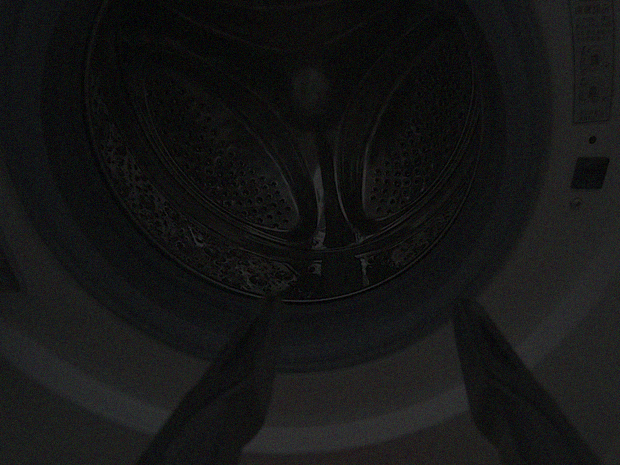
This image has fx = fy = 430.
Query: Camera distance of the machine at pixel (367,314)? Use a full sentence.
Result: The camera sees the machine at pixel (367,314) at a depth of 311 mm.
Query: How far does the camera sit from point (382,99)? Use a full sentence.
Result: The range from the camera to point (382,99) is 567 mm.
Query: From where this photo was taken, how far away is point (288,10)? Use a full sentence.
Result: From the viewpoint of this photo, point (288,10) is 529 mm away.
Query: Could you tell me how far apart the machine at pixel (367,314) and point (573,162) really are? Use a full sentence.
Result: The segment joining the machine at pixel (367,314) and point (573,162) has a length of 172 mm.
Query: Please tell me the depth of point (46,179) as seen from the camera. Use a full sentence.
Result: In camera coordinates, point (46,179) has a depth of 281 mm.
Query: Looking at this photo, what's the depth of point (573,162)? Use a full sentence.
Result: The estimated depth of point (573,162) from the camera is 241 mm.
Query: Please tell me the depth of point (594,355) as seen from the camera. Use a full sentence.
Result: The estimated depth of point (594,355) from the camera is 291 mm.
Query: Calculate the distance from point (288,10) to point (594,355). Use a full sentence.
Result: The distance separating point (288,10) and point (594,355) is roughly 490 mm.
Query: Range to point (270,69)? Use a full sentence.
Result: The z-distance from the camera to point (270,69) is 564 mm.
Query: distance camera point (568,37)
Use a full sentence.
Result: Point (568,37) lies at roughly 217 mm from the camera.
